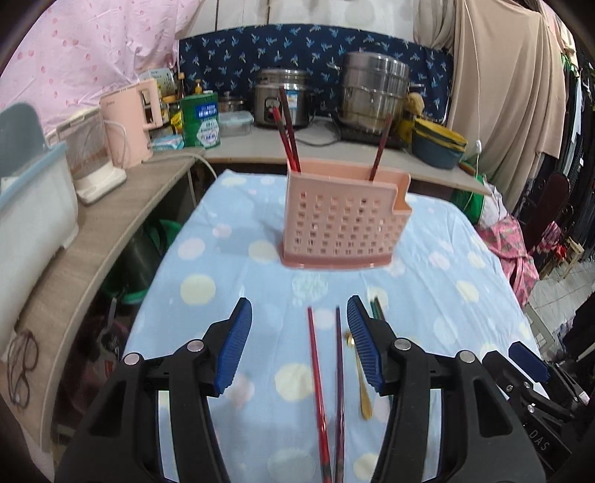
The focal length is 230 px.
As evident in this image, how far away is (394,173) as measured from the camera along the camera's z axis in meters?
0.32

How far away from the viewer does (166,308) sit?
0.26 m

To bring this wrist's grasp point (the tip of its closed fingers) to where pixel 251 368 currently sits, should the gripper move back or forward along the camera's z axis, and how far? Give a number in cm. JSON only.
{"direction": "forward", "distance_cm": 9.3}

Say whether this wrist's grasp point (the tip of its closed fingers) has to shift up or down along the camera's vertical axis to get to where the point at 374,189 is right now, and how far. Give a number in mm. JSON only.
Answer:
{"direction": "up", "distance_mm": 97}

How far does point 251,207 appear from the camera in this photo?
442 mm

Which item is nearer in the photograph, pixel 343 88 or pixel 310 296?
pixel 310 296

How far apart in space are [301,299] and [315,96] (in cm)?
108.4

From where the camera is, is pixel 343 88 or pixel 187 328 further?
pixel 343 88

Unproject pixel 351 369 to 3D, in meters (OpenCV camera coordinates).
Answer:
(0.062, 0.150, 0.230)

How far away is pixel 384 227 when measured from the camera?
0.31m

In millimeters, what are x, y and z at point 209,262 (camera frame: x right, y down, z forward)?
(-133, 32, 327)

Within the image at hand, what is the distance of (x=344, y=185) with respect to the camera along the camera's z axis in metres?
0.26

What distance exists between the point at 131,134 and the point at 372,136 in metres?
0.80

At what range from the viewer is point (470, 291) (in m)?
0.32

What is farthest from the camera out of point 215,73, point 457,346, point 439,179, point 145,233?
point 215,73

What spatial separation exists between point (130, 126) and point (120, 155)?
0.09 metres

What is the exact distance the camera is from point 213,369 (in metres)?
0.07

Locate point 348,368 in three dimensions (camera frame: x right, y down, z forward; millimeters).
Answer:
(59, 147, 232)

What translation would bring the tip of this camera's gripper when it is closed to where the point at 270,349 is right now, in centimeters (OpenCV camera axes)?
(-3.1, 9.1, 11.2)

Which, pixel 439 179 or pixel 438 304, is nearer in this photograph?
pixel 438 304

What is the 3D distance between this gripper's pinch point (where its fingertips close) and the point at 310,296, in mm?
178

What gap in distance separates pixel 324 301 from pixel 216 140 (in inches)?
24.56

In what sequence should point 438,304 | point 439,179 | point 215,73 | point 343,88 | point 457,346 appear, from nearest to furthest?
point 457,346
point 438,304
point 439,179
point 343,88
point 215,73

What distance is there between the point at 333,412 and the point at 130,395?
0.715 ft

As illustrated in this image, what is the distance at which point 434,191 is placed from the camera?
2.539 ft

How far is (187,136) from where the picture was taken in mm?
605

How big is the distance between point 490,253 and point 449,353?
1.088ft
